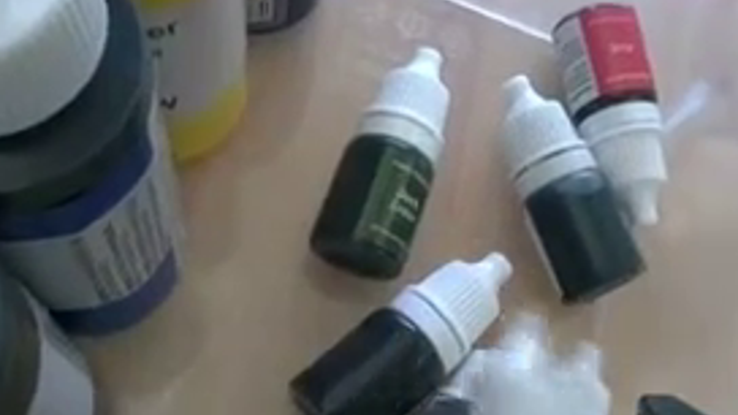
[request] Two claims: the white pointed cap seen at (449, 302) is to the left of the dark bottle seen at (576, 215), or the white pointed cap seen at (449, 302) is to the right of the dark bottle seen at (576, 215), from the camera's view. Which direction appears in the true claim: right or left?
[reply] Left.
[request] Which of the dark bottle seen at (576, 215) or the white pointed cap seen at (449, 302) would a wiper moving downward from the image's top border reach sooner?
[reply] The dark bottle.
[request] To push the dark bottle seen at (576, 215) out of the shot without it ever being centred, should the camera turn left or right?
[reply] Left.
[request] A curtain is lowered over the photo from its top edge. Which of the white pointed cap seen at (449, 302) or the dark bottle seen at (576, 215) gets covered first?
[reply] The dark bottle.
